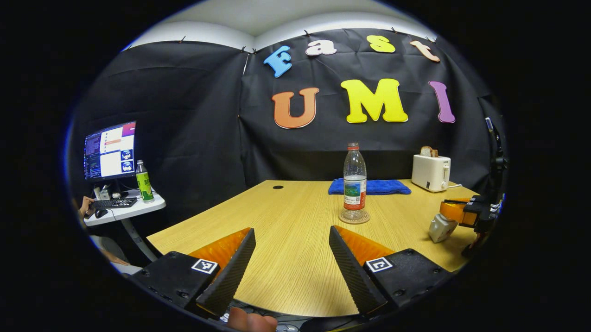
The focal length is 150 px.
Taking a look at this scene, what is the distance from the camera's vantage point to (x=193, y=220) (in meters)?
0.351

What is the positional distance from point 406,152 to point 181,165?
44.54 inches

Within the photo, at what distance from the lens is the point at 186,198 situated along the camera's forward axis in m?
0.614

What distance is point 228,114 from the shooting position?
0.814 meters

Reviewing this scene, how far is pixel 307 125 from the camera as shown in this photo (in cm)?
76.8

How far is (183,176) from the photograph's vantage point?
0.609 m

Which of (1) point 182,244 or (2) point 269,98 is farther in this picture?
(2) point 269,98

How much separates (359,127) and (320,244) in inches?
24.40

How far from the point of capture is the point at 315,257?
21.6 cm

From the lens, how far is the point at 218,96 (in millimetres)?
738

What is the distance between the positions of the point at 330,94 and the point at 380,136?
366 mm

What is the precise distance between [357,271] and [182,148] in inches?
33.20

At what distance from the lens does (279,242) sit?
0.270 metres

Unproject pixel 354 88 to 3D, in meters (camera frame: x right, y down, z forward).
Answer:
(0.310, -0.462, 0.633)

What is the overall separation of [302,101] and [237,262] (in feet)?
2.812

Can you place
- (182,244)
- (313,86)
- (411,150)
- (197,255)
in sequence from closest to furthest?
(197,255), (182,244), (411,150), (313,86)

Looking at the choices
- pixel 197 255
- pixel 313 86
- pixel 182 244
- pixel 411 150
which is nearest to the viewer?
pixel 197 255

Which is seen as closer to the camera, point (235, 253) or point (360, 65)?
point (235, 253)

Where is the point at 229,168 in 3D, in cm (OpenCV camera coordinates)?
(-40.1, 1.4, 84.1)

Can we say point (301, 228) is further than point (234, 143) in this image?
No

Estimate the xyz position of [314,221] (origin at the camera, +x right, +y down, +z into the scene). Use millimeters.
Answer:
(51, 162, 357)

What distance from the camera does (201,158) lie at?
27.26 inches

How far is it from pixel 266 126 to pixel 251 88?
359 millimetres
